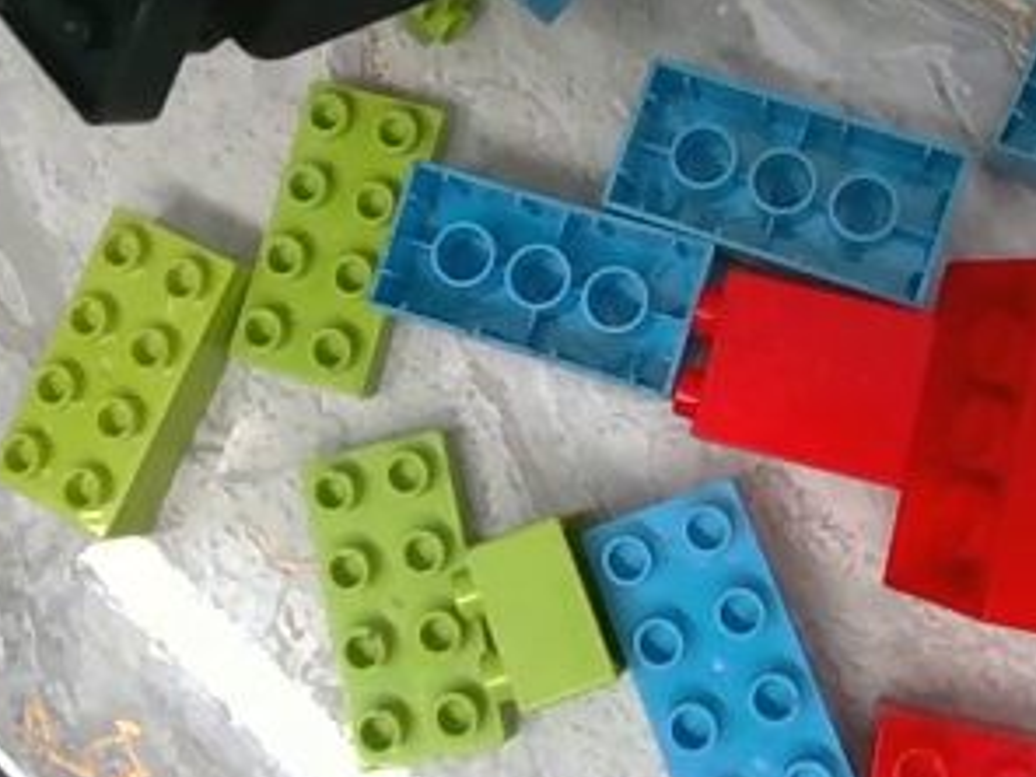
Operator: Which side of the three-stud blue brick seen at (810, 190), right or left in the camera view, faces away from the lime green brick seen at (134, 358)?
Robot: Right
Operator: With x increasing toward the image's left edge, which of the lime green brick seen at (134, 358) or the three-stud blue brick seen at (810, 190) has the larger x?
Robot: The lime green brick
